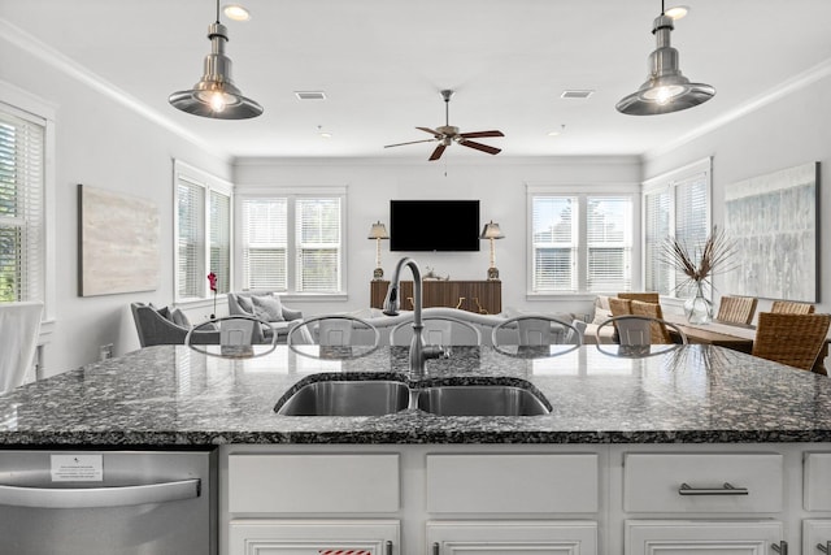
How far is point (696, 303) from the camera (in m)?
4.207
